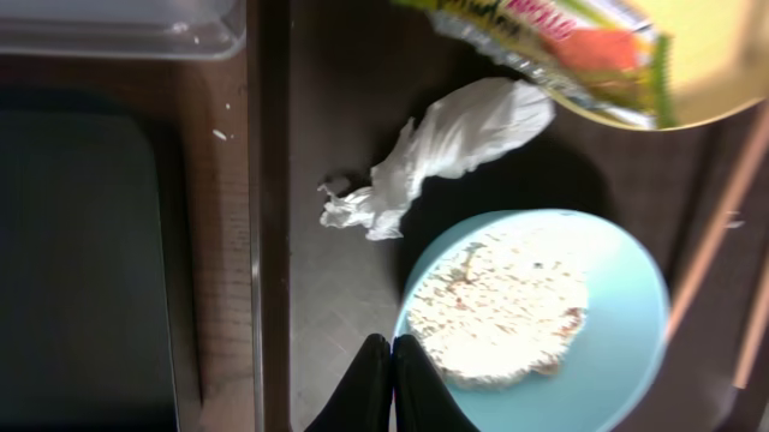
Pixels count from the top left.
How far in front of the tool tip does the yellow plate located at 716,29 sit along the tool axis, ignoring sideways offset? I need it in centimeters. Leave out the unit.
13.1
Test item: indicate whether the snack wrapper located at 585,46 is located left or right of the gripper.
right
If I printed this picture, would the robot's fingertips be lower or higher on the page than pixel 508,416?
Higher.
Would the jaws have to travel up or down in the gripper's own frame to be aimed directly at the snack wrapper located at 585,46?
up
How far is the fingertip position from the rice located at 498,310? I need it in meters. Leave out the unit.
0.114
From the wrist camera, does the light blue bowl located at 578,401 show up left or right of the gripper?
right
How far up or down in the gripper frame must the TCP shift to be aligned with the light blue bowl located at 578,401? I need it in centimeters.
down by 8.9
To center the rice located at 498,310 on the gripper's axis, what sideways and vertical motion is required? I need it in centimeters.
right by 5.5 / down by 5.5
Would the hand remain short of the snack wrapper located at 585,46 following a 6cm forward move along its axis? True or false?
True.
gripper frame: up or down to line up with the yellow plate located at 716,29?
up
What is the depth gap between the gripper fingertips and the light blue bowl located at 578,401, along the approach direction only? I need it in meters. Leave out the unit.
0.057
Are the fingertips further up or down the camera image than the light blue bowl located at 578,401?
Up.
